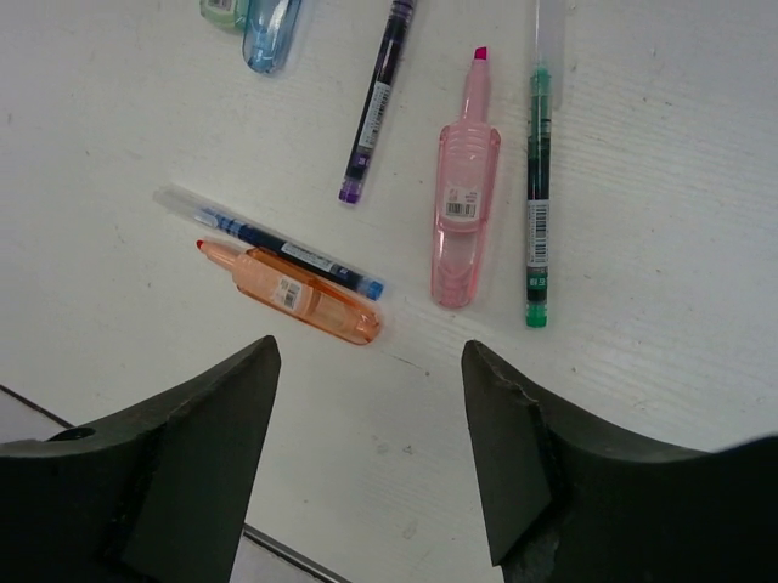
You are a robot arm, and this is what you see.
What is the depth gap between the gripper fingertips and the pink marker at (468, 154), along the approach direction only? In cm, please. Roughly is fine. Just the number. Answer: 10
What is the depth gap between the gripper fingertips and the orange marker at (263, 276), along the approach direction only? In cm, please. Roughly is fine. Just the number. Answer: 9
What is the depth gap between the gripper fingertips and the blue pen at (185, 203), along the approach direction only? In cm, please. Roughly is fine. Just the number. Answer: 14
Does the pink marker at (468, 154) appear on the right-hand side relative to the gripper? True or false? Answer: true
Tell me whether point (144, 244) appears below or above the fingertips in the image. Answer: above
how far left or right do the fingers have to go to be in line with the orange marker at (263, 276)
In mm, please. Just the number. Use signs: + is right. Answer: -62
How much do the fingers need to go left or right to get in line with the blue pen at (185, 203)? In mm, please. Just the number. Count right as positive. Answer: -114
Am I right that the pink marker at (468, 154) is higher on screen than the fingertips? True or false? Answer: true
